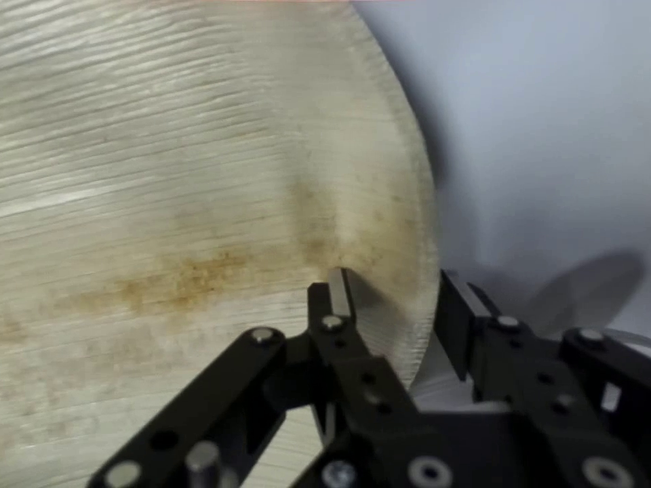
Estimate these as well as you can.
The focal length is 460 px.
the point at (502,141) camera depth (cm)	17.6
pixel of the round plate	(145,170)
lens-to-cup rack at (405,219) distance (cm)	Not in the image
